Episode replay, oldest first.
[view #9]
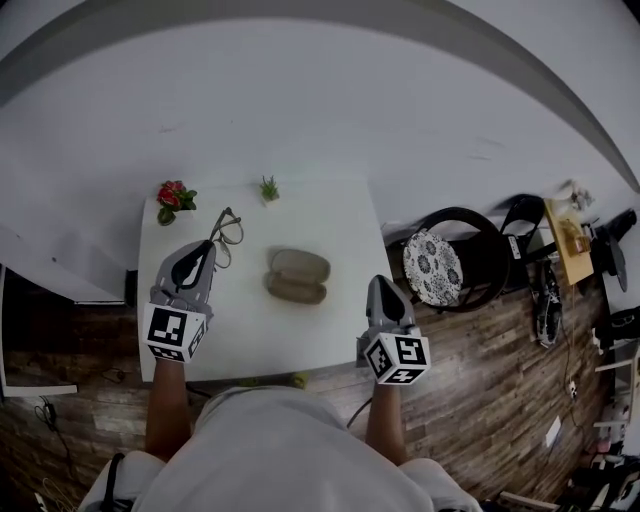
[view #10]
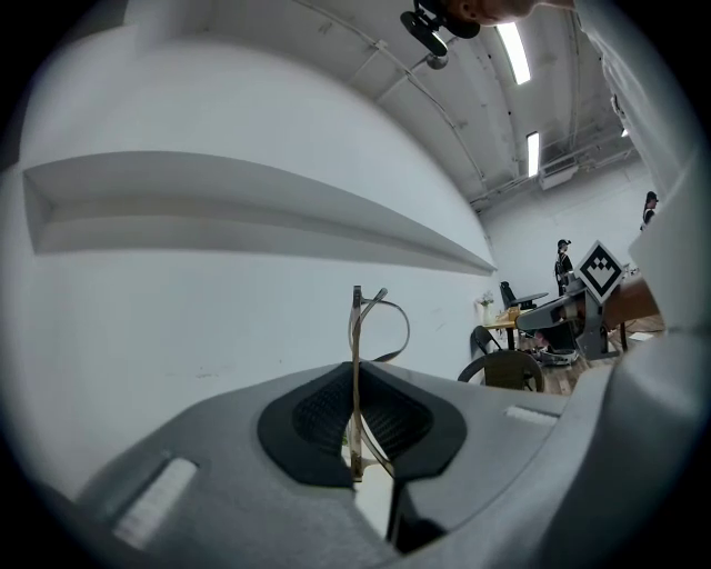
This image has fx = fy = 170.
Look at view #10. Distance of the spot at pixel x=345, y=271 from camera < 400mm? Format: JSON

{"value": false}

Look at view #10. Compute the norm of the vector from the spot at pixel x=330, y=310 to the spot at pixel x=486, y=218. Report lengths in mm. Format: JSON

{"value_mm": 5303}

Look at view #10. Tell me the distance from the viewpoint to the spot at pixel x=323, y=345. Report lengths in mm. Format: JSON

{"value_mm": 465}

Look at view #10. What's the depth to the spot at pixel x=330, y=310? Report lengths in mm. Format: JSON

{"value_mm": 514}

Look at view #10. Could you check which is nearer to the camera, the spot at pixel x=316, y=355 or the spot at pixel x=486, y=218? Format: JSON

{"value": "spot at pixel x=316, y=355"}

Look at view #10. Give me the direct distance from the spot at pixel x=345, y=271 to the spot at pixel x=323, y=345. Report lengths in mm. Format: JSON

{"value_mm": 267}

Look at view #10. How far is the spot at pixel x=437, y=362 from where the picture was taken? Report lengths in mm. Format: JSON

{"value_mm": 844}

